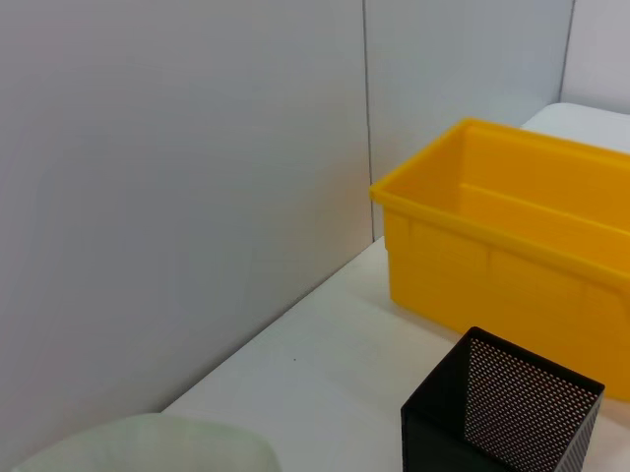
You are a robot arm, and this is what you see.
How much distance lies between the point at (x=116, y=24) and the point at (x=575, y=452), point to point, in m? 0.319 m
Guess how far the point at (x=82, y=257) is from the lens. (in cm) 35.3 cm
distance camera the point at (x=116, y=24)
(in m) 0.321 m
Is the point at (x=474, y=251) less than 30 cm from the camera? no
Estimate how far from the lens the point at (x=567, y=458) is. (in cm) 27.8 cm
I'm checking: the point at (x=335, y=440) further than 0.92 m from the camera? no
